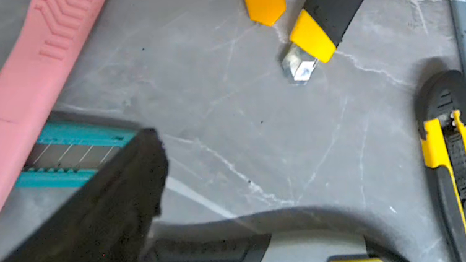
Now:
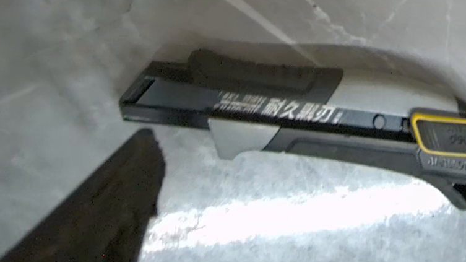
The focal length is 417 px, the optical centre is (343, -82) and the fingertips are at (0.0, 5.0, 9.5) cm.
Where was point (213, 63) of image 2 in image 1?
[168, 251]
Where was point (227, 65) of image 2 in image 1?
[178, 251]
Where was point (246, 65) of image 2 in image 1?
[194, 246]
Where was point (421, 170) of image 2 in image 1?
out of view
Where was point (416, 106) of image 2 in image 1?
[331, 254]
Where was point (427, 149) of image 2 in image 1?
out of view
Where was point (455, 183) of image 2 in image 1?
out of view
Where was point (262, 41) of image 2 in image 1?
[210, 220]
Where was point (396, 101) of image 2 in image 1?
[315, 253]
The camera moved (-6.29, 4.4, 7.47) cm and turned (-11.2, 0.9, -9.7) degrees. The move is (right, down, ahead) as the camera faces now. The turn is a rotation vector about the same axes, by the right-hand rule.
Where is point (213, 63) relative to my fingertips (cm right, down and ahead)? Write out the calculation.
Same point in image 1: (168, 251)
Lens distortion: small
With the camera's turn undone = (168, 251) rotated by (11.2, -0.9, 9.7) degrees = (139, 107)
Disparity in x = 139 - 213 = -74 px
Pixels from centre = 139 - 343 = -204 px
Depth = (focal length × move right - pixels from centre × move ahead) / disparity = (417 × (-6.29) - (-204) × 7.47) / (-74) = (-2622.93 - (-1523.88)) / (-74) = -1099.05 / (-74) = 14.9 cm
Right of the camera ≈ -4.6 cm
Down from the camera ≈ 4.8 cm
Offset = (right, down, depth) - fingertips = (-4.6, 4.8, 14.9) - (0.0, 5.0, 9.5) = (-4.6, -0.2, 5.4) cm
Between the fingers? no
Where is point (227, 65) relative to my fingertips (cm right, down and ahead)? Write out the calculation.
Same point in image 1: (178, 251)
Lens distortion: small
With the camera's turn undone = (178, 251) rotated by (11.2, -0.9, 9.7) degrees = (148, 108)
Disparity in x = 148 - 227 = -79 px
Pixels from centre = 148 - 343 = -195 px
Depth = (focal length × move right - pixels from centre × move ahead) / disparity = (417 × (-6.29) - (-195) × 7.47) / (-79) = (-2622.93 - (-1456.65)) / (-79) = -1166.28 / (-79) = 14.8 cm
Right of the camera ≈ -4.1 cm
Down from the camera ≈ 4.9 cm
Offset = (right, down, depth) - fingertips = (-4.1, 4.9, 14.8) - (0.0, 5.0, 9.5) = (-4.1, -0.1, 5.3) cm
Between the fingers? no
